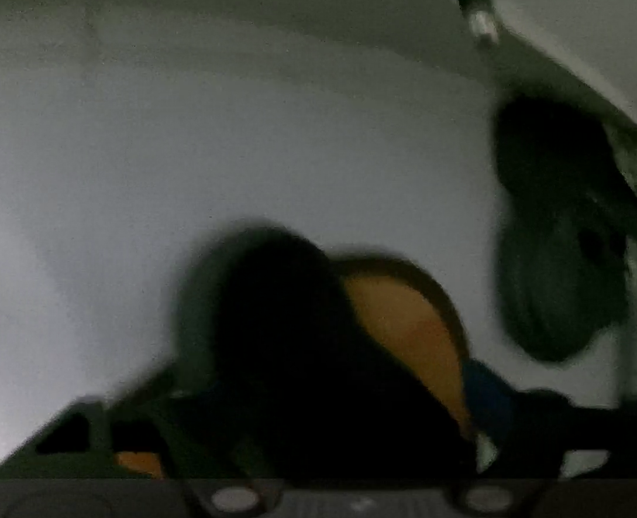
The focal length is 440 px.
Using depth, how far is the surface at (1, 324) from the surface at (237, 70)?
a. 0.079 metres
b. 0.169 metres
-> b. 0.169 metres
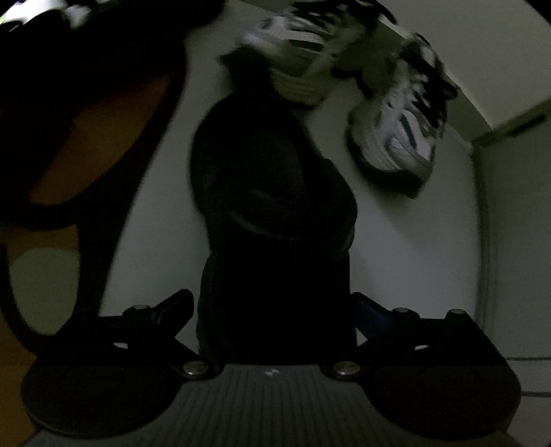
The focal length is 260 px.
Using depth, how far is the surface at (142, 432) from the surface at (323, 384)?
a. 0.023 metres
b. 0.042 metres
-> b. 0.042 metres
